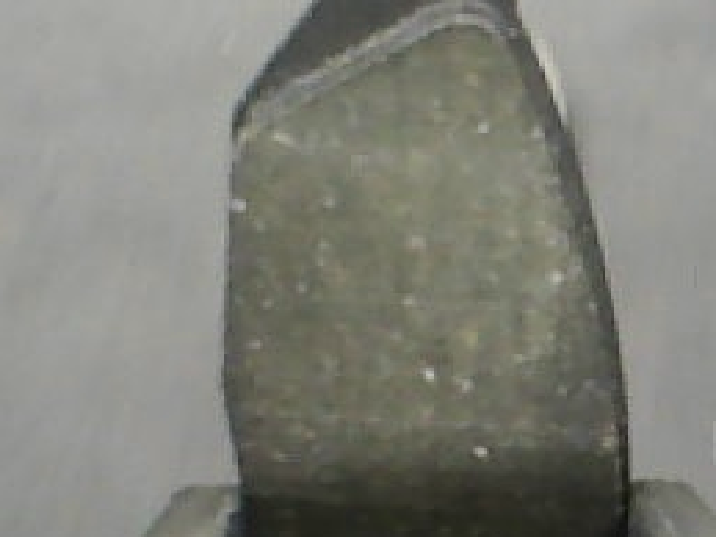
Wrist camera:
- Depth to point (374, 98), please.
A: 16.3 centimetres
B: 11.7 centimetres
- B
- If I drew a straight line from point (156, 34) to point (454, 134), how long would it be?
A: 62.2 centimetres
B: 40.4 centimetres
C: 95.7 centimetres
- B
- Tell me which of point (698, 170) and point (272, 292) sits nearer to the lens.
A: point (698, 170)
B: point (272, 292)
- B
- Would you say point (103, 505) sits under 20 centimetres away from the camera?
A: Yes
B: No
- B
